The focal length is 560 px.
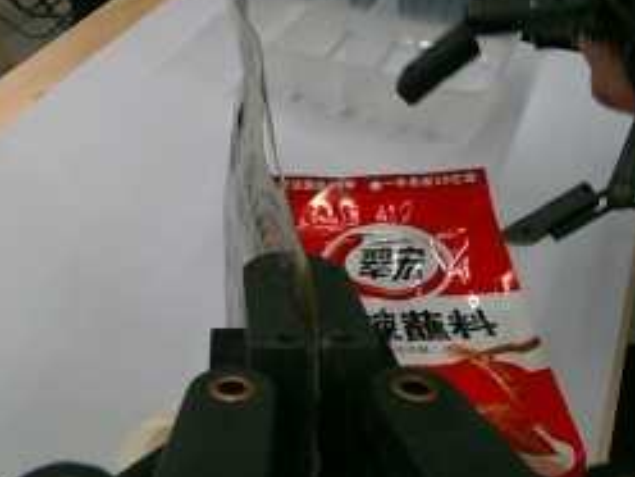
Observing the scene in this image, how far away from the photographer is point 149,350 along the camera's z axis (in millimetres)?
325

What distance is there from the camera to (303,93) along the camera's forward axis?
1.631 ft

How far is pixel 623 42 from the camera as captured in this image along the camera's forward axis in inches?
9.72

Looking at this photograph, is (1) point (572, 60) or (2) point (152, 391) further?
(1) point (572, 60)

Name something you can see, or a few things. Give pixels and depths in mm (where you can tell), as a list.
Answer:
- red-and-white packet [439,311]: 355 mm
- brown-green snack packet [249,152]
- clear plastic bin [354,47]

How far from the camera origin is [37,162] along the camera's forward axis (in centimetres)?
43.1

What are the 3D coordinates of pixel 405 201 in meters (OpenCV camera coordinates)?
(0.061, -0.026, 0.409)

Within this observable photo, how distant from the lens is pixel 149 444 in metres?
0.282

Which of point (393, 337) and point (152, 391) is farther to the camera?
point (393, 337)

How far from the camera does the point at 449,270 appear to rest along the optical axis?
0.377 metres

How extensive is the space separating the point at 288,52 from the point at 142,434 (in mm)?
327

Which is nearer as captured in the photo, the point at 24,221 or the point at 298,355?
the point at 298,355

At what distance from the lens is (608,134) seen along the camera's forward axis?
487mm

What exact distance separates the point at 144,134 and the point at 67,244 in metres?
0.129

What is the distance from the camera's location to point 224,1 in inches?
24.56

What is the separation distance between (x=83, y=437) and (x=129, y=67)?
1.221 ft

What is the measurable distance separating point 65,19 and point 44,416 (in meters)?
1.680

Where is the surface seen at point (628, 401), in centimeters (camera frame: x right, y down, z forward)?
(21.2, 11.3, 41.2)
